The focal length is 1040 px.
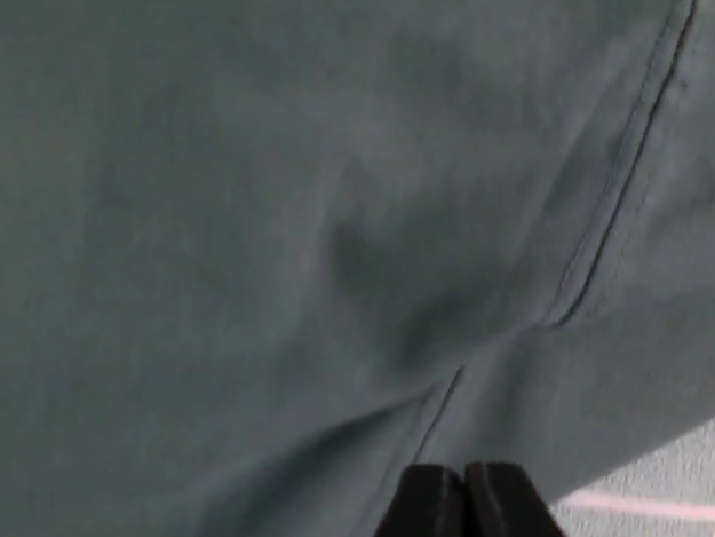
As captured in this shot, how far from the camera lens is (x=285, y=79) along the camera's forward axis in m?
0.195

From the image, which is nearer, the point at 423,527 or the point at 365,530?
the point at 423,527

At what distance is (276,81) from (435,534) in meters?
0.117

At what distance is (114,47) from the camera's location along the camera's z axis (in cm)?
19.3

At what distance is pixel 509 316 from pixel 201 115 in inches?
2.76

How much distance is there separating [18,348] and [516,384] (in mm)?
95

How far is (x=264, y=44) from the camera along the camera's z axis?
0.194 meters

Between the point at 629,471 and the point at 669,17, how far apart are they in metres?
0.090

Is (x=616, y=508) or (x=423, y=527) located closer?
(x=423, y=527)

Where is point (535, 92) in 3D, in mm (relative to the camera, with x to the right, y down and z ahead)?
(34, -34, 197)

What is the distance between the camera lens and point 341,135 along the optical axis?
0.644 ft

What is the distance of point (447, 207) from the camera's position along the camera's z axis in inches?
7.85

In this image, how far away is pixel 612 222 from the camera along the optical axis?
20.0 centimetres

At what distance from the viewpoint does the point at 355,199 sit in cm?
19.8

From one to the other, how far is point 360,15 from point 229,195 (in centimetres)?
4.2

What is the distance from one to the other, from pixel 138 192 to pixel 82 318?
2.6cm

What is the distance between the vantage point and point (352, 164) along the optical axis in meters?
0.197

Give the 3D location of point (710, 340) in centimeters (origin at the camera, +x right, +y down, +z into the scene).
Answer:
(7.0, 1.4, 20.3)

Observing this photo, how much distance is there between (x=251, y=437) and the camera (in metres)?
0.203

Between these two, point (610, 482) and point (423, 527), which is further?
point (610, 482)

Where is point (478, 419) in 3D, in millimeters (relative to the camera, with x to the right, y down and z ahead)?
(24, 30, 204)
